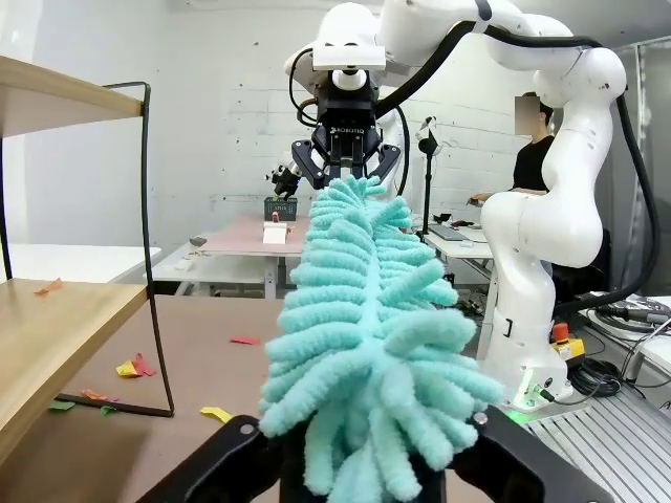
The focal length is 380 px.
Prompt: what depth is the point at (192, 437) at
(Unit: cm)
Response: 36

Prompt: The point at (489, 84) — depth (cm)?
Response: 324

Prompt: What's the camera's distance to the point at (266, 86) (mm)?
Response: 3019

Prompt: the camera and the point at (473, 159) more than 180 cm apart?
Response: yes

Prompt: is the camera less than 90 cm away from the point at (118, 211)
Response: no

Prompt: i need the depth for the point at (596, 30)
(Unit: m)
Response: 2.35

